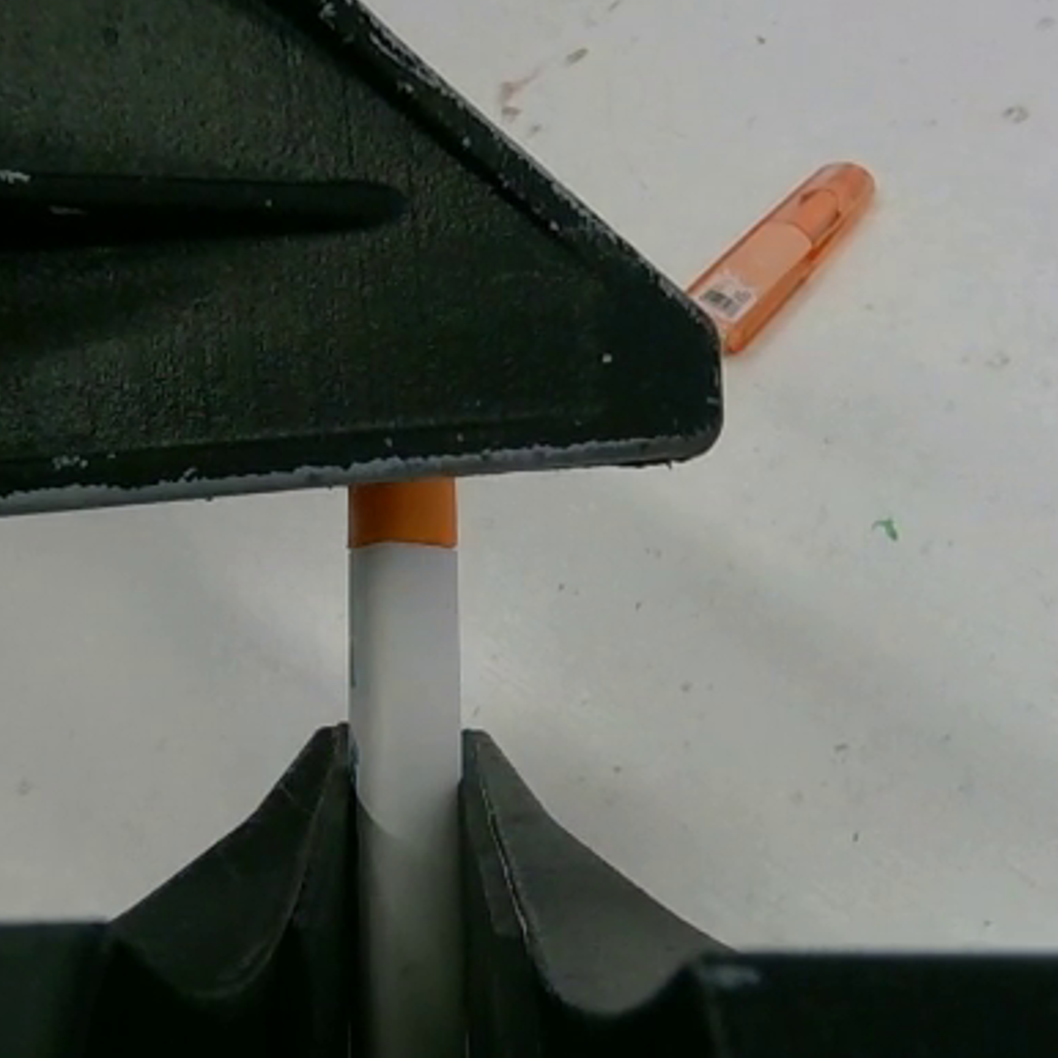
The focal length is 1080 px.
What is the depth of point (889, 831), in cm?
27.8
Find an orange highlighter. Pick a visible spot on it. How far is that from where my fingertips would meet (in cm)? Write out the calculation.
Where the fingertips would meet: pixel (403, 717), depth ≈ 14.9 cm
Orange highlighter: pixel (749, 283), depth ≈ 34.7 cm
Forward = object depth − fingertip depth = 34.7 − 14.9 = 19.8 cm
Right of the fingertips ≈ 11.0 cm
Down from the fingertips ≈ -11.6 cm
Total distance = √(forward² + right² + down²) = √(19.8² + 11.0² + (-11.6)²) = 25.4 cm
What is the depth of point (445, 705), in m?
0.116
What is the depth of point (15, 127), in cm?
8.6
